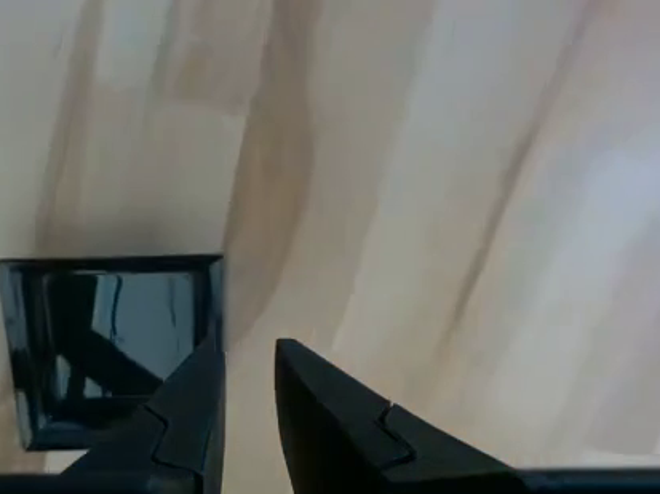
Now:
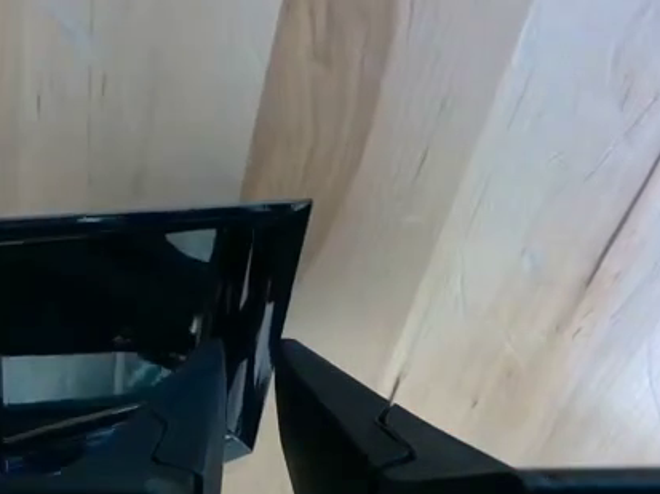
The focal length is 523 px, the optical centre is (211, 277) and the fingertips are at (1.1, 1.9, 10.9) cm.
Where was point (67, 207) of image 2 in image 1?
[105, 249]
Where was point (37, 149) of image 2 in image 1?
[88, 209]
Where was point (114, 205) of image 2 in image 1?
[132, 250]
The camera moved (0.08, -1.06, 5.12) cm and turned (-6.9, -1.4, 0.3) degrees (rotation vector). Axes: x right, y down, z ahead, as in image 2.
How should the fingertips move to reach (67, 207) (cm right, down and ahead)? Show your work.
Match in image 1: (105, 249)
Lens distortion: small
Without the rotation = (105, 249) rotated by (6.9, 1.4, -0.3) degrees = (117, 186)
Shift in x = 117 - 67 = 50 px
Pixels from centre = 117 - 211 = -94 px
Depth = (focal length · move right - pixels from centre · move ahead) / shift = (523 · 0.08 - (-94) · 5.12) / 50 = (41.84 - (-481.28)) / 50 = 523.12 / 50 = 10.5 cm
Right of the camera = (x - centre x) · depth / focal length = (67 - 211) · 10.5 / 523 = -2.9 cm
Down from the camera = (y - centre y) · depth / focal length = (207 - 277) · 10.5 / 523 = -1.4 cm
From the fingertips = (right, down, depth) - fingertips = (-2.9, -1.4, 10.5) - (1.1, 1.9, 10.9) = (-4.0, -3.3, -0.4) cm
Would the fingertips close on that exact spot? no
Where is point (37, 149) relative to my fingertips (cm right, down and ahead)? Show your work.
Match in image 1: (88, 209)
Lens distortion: small
Without the rotation = (88, 209) rotated by (6.9, 1.4, -0.3) degrees = (98, 145)
Shift in x = 98 - 37 = 61 px
Pixels from centre = 98 - 211 = -113 px
Depth = (focal length · move right - pixels from centre · move ahead) / shift = (523 · 0.08 - (-113) · 5.12) / 61 = (41.84 - (-578.56)) / 61 = 620.4 / 61 = 10.2 cm
Right of the camera = (x - centre x) · depth / focal length = (37 - 211) · 10.2 / 523 = -3.4 cm
Down from the camera = (y - centre y) · depth / focal length = (149 - 277) · 10.2 / 523 = -2.5 cm
From the fingertips = (right, down, depth) - fingertips = (-3.4, -2.5, 10.2) - (1.1, 1.9, 10.9) = (-4.5, -4.4, -0.7) cm
Would the fingertips close on that exact spot? no
